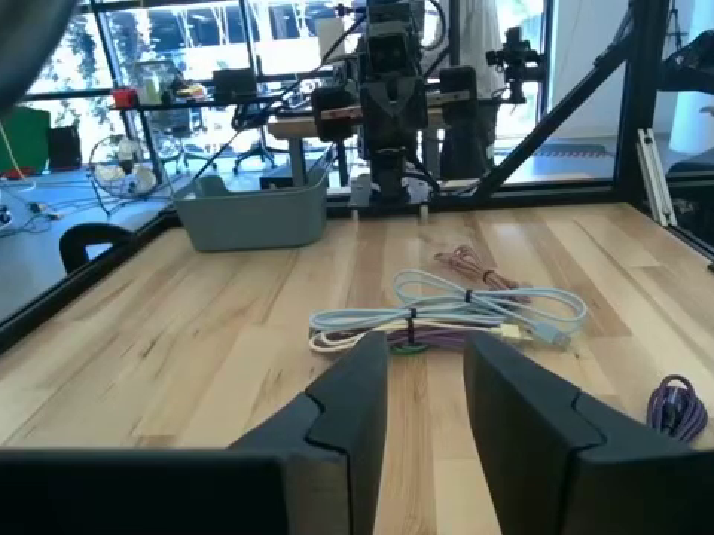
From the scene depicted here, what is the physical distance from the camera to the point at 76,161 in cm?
453.5

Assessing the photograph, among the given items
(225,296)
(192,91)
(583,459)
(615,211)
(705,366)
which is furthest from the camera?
(192,91)

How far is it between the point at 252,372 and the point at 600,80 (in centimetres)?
60.5

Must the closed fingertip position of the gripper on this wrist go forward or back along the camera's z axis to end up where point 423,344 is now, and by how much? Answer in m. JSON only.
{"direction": "forward", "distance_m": 0.306}

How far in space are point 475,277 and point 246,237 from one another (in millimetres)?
322

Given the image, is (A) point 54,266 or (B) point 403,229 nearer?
(B) point 403,229

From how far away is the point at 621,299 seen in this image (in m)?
0.462

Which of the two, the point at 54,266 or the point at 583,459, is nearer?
the point at 583,459

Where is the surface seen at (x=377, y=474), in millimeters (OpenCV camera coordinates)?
(4, 37, 85)

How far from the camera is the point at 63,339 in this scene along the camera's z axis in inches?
19.81

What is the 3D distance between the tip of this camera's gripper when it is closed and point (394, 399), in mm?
267

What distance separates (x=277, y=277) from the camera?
0.597m

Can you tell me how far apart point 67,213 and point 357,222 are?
13.711 ft

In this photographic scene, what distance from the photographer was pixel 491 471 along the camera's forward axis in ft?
0.283

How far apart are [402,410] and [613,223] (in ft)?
1.549

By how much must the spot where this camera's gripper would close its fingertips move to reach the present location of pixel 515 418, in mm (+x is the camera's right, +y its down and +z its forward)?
(8, 3, -35)

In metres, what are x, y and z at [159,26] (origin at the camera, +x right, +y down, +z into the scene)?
(-1.624, -1.997, 4.066)

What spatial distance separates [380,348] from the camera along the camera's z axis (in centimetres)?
9.6

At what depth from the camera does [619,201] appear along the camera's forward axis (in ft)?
2.379

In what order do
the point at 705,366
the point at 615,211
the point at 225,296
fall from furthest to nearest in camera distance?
1. the point at 615,211
2. the point at 225,296
3. the point at 705,366

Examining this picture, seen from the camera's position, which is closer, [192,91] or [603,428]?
[603,428]

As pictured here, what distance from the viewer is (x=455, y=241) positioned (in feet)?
2.111

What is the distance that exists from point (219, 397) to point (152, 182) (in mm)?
4429

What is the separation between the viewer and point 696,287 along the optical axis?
46.7 cm

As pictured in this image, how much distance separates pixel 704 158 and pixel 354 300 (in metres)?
2.166

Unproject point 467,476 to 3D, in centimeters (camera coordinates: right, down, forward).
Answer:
(6.8, 12.8, 28.9)

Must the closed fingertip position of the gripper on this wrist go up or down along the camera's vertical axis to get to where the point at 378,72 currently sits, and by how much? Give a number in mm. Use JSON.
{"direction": "up", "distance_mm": 248}
